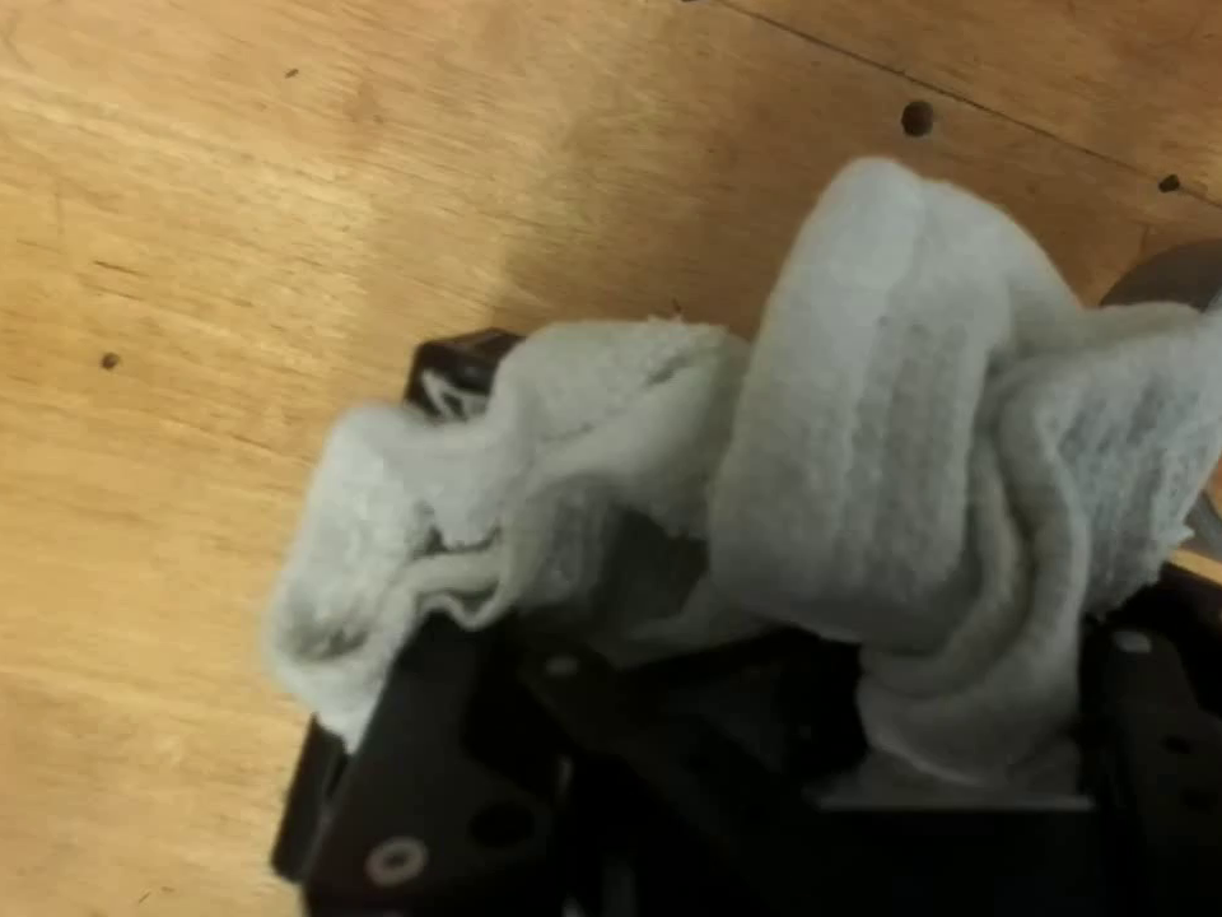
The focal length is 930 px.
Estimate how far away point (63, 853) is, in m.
0.26
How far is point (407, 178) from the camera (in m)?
0.25
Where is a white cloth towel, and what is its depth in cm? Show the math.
Pixel: (931, 466)
Edge pixels: (334, 433), (1198, 491)
Apparent span = √((1198 - 334)² + (491 - 433)²) = 866 px
True span ≈ 11.3 cm
Distance from the camera = focal length · true span / apparent span = 930 · 11.3 / 866 = 12.1 cm
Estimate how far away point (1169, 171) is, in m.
0.27
